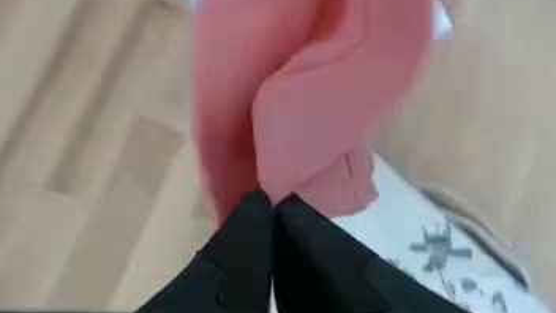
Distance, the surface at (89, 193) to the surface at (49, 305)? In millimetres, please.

About 85 mm.

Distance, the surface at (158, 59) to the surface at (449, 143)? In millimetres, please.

About 241 mm.

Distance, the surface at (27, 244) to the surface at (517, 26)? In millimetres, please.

About 435 mm.

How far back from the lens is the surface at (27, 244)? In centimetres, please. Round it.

About 36 cm.

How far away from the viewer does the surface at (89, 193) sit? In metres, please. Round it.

About 0.38 m.

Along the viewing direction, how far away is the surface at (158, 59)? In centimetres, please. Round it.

About 40 cm.

